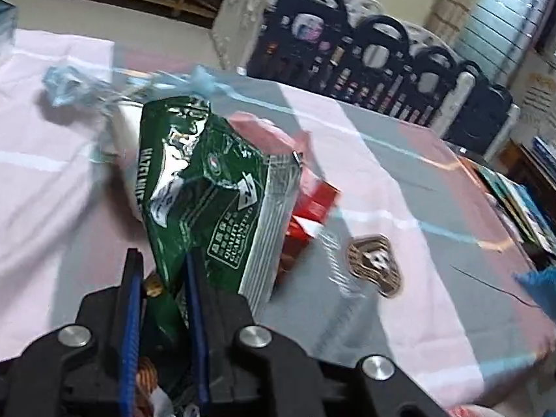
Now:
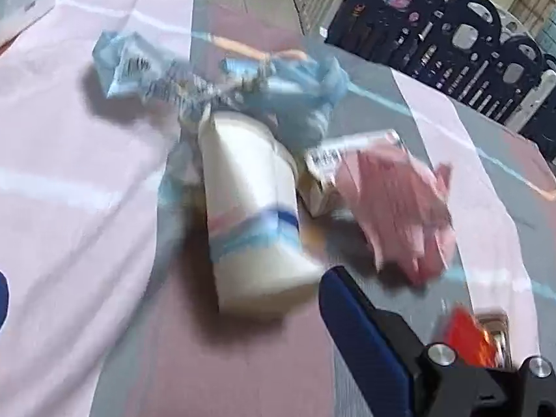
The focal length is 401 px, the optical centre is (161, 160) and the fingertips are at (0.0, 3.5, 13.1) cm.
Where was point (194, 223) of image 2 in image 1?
[114, 172]
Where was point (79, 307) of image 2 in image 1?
[42, 217]
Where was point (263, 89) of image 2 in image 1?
[153, 90]
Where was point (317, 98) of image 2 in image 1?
[190, 92]
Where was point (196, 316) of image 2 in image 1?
[119, 222]
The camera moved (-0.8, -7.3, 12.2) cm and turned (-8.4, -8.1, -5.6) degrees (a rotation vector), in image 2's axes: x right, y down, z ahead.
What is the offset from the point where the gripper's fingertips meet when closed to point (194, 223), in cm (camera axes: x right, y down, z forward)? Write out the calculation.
Match in image 1: (114, 172)
Lens distortion: small
With the camera's turn undone = (114, 172) rotated by (8.4, 8.1, 5.6) degrees = (173, 111)
Disparity in y = 111 - 223 = -112 px
Pixels from centre = 111 - 160 = -49 px
Depth = (focal length · move down - pixels from centre · move ahead) / disparity = (401 · (-7.3) - (-49) · 12.2) / (-112) = (-2927.3 - (-597.8)) / (-112) = -2329.5 / (-112) = 20.8 cm
Right of the camera = (x - centre x) · depth / focal length = (194 - 161) · 20.8 / 401 = 1.7 cm
Down from the camera = (y - centre y) · depth / focal length = (223 - 160) · 20.8 / 401 = 3.3 cm
Offset = (right, down, depth) - fingertips = (1.7, 3.3, 20.8) - (0.0, 3.5, 13.1) = (1.7, -0.2, 7.7) cm
If I closed now, would that point be between the fingertips? no
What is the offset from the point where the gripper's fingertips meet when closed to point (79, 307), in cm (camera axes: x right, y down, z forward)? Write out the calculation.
Match in image 1: (42, 217)
Lens distortion: small
With the camera's turn undone = (42, 217) rotated by (8.4, 8.1, 5.6) degrees = (100, 148)
Disparity in y = 148 - 307 = -159 px
Pixels from centre = 148 - 160 = -12 px
Depth = (focal length · move down - pixels from centre · move ahead) / disparity = (401 · (-7.3) - (-12) · 12.2) / (-159) = (-2927.3 - (-146.4)) / (-159) = -2780.9 / (-159) = 17.5 cm
Right of the camera ≈ -3.8 cm
Down from the camera ≈ 6.8 cm
Offset = (right, down, depth) - fingertips = (-3.8, 6.8, 17.5) - (0.0, 3.5, 13.1) = (-3.8, 3.3, 4.4) cm
If I closed now, would that point be between the fingertips? no
